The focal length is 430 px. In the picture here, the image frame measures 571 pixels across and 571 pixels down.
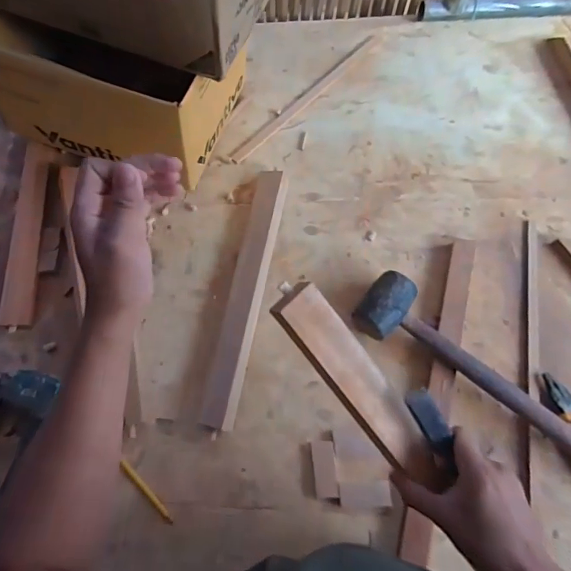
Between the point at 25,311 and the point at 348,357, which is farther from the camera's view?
the point at 25,311

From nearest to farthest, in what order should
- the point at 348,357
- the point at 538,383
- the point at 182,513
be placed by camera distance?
the point at 348,357 < the point at 182,513 < the point at 538,383

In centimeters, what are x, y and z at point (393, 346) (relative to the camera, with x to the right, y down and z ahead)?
(15.3, 8.3, 69.0)

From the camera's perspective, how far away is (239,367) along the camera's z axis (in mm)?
645

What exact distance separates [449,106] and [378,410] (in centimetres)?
60.4

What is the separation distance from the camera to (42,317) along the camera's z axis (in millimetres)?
663

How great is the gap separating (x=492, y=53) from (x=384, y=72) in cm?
21.3

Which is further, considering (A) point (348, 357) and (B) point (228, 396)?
(B) point (228, 396)

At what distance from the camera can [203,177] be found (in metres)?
0.750

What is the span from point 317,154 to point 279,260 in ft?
0.722

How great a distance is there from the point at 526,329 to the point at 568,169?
0.299 meters

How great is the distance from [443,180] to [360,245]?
0.191 m

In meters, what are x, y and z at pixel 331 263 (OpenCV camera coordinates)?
(0.071, -0.042, 0.740)

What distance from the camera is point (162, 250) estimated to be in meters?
0.705

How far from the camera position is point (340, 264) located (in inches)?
29.05

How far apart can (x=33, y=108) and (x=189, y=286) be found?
380 mm

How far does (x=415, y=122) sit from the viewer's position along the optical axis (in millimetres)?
802

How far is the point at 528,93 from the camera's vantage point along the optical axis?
2.705ft

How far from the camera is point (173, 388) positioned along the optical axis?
0.646 m

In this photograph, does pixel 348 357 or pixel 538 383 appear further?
pixel 538 383

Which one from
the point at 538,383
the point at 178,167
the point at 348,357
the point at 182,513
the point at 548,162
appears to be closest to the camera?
the point at 178,167

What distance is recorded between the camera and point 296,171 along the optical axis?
764mm

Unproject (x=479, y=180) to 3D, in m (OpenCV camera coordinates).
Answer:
(0.326, -0.187, 0.782)
